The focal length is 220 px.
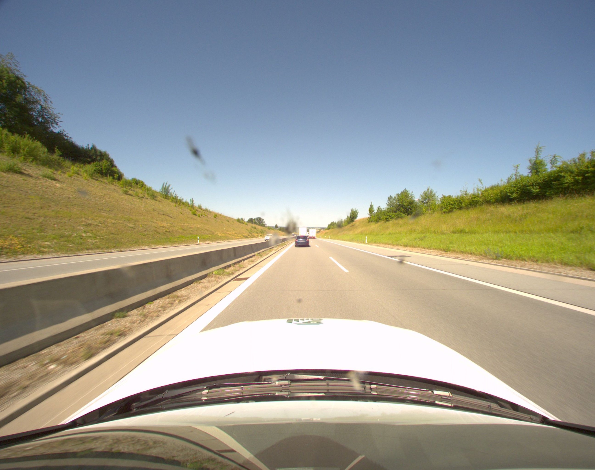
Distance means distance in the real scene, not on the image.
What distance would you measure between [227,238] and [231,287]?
50710 millimetres

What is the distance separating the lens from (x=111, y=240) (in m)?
22.5

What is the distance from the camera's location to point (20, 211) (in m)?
19.0

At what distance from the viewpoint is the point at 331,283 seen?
273 inches

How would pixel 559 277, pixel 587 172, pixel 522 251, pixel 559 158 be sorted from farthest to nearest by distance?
1. pixel 559 158
2. pixel 587 172
3. pixel 522 251
4. pixel 559 277

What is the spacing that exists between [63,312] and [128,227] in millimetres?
31372

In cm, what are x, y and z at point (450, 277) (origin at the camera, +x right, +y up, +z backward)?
(508, -149, -759)

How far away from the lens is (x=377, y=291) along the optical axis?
5.89 m

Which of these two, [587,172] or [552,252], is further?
[587,172]

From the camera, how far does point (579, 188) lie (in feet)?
48.5

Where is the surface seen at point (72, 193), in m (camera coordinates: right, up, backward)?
(-31.23, 5.39, -30.32)

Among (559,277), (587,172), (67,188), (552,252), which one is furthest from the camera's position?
(67,188)

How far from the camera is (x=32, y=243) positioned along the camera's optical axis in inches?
632

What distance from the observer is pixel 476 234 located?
17079 millimetres

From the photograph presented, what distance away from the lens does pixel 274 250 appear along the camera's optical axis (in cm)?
2197

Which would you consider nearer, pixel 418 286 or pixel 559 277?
pixel 418 286

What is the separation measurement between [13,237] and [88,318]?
66.8ft

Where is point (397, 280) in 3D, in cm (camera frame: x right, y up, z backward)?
(312, -149, -722)

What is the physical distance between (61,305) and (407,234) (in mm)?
29916

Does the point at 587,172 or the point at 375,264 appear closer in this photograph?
the point at 375,264

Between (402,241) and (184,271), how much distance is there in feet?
79.4

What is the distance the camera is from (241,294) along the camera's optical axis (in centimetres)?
571

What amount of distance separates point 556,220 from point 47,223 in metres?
37.1
